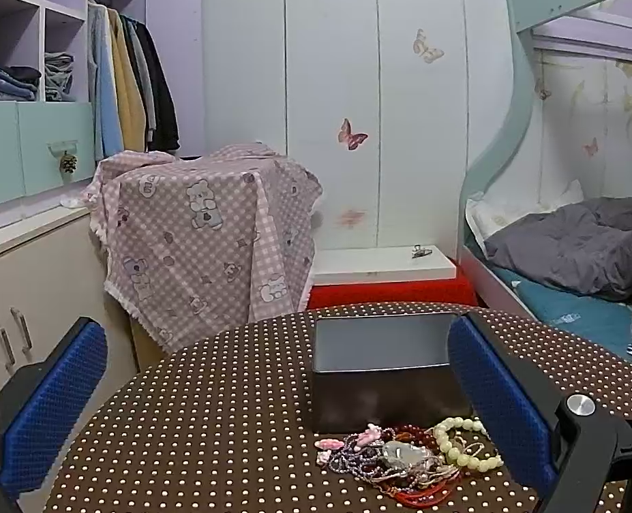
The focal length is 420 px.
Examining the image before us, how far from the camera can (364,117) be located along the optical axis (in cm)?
168.3

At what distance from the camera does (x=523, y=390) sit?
80 mm

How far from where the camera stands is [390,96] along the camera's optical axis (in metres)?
1.654

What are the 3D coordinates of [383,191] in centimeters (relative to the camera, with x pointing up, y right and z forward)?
(27.5, 29.0, 177.9)

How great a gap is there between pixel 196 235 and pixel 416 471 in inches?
36.12

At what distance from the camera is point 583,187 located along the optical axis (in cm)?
174.0

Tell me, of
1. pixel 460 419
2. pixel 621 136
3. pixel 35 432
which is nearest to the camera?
pixel 35 432

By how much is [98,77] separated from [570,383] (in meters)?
1.378

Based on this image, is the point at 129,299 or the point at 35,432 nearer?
the point at 35,432

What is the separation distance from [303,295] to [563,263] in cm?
91.8

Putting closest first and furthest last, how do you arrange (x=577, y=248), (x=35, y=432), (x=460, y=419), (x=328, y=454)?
(x=35, y=432) → (x=328, y=454) → (x=460, y=419) → (x=577, y=248)

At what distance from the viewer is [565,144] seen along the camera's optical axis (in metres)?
1.689

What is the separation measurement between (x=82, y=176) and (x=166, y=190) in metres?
0.296

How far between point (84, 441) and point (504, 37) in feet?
6.460

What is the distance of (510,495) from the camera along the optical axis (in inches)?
9.88

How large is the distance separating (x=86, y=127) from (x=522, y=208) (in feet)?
5.767

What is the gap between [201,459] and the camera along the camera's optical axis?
304 mm

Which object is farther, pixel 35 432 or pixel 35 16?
pixel 35 16

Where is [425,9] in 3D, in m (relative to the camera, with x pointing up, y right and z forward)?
(1.026, 0.492, 1.529)

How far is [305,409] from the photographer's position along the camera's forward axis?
0.375 meters

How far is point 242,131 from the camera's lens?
1697 millimetres

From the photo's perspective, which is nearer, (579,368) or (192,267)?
(579,368)

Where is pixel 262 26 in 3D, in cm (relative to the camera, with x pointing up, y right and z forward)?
(94.8, -20.9, 155.9)
